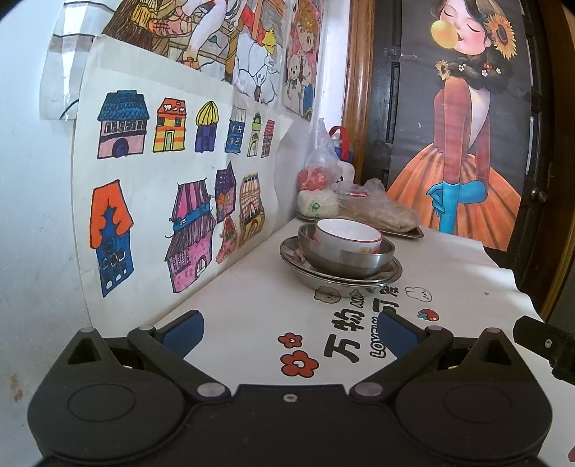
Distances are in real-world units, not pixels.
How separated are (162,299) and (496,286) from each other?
1.680 ft

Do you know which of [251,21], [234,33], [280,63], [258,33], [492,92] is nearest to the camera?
[234,33]

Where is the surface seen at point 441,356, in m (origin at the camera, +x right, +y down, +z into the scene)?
(0.054, 0.039, 0.079)

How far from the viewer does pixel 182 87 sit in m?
0.192

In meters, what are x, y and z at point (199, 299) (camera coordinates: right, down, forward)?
(-0.097, 0.055, 0.274)

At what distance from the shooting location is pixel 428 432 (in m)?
0.040

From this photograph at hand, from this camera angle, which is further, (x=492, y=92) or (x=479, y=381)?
(x=492, y=92)

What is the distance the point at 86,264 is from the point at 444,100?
1.103m

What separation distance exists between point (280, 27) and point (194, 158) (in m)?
0.298

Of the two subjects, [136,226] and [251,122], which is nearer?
[136,226]

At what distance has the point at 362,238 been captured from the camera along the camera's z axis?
319 millimetres

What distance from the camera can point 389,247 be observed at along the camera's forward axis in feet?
1.104

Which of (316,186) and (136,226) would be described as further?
(316,186)

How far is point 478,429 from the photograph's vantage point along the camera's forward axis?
0.037 m

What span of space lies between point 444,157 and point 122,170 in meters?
1.020

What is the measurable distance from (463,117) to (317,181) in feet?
2.302

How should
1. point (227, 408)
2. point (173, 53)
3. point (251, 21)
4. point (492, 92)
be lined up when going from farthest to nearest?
point (492, 92) > point (251, 21) > point (173, 53) > point (227, 408)

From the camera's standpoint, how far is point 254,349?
21.7 cm

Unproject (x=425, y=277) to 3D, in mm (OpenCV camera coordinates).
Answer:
(218, 48, 391)

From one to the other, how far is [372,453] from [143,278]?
0.719ft

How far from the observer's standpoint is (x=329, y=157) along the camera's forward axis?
2.033ft

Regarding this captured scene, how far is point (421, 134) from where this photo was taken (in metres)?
0.843

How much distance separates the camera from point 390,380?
0.062 metres
